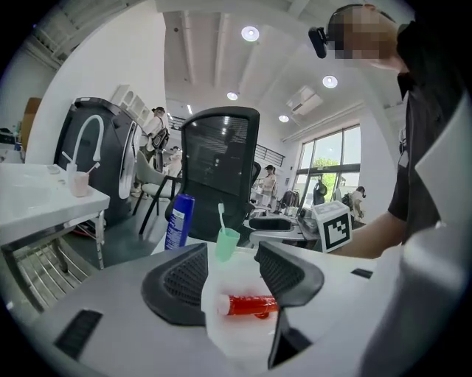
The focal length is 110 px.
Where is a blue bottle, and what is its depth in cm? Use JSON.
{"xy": [182, 211], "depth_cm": 22.6}
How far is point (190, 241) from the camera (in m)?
0.346
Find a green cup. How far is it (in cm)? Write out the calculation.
Pixel: (226, 241)
Endpoints: (217, 241), (235, 249)
Apparent size = √((235 − 217)² + (249 − 241)²) = 20 px
True size ≈ 5.9 cm
Distance from the camera = focal length × true size / apparent size = 110 × 5.9 / 20 = 32.5 cm
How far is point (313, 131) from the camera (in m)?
4.394
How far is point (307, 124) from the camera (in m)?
4.539
